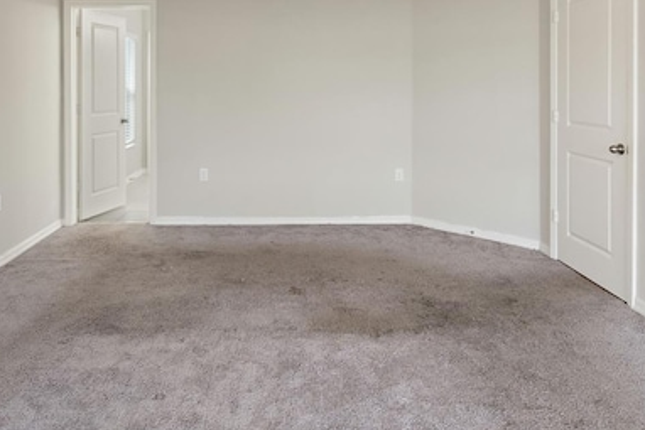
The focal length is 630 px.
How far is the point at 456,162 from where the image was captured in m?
5.41

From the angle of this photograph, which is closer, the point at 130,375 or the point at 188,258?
the point at 130,375

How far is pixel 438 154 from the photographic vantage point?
555 centimetres

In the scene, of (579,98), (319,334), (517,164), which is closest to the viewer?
(319,334)

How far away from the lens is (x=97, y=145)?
19.8 feet

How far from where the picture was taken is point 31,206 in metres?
4.93

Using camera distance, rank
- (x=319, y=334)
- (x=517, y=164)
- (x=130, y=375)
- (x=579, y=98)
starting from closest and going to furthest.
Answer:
(x=130, y=375) → (x=319, y=334) → (x=579, y=98) → (x=517, y=164)

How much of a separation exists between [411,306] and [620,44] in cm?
193

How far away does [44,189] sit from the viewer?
206 inches

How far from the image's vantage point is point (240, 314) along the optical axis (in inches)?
134

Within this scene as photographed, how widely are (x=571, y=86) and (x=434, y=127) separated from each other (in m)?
1.50

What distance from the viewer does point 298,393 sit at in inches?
98.7

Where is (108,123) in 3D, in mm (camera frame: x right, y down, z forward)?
(-2170, -928, 6254)

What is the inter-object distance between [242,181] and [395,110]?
61.3 inches

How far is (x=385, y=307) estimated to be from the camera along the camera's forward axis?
3544mm

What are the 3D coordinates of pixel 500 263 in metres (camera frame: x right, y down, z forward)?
(1.25, 0.34, 4.47)

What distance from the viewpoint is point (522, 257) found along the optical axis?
15.3ft

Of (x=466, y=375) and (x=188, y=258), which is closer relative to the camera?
(x=466, y=375)

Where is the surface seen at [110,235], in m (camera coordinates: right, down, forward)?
(-1.81, 0.17, 5.32)

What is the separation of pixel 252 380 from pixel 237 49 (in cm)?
372

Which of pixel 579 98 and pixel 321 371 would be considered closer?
pixel 321 371

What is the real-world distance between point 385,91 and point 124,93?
9.32 ft

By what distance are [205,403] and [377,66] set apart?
3.97 meters
